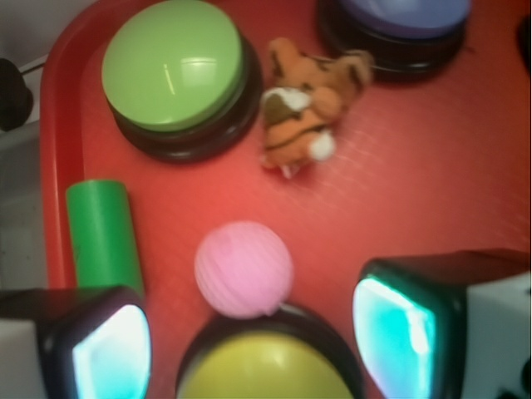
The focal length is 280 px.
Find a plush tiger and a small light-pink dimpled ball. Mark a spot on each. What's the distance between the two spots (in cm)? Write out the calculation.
Plush tiger: at (304, 109), depth ~ 11.9 cm
Small light-pink dimpled ball: at (243, 268), depth ~ 10.7 cm
Offset across the image ~ 7.1 cm
Depth offset = 11.9 - 10.7 = 1.2 cm
Straight-line distance = sqrt(offset across the image**2 + depth offset**2) = sqrt(7.1**2 + 1.2**2) = 7.2 cm
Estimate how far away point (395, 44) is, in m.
0.129
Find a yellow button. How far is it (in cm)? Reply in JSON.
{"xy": [266, 366], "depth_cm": 10.0}
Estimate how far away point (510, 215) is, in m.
0.133
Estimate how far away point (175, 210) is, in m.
0.153
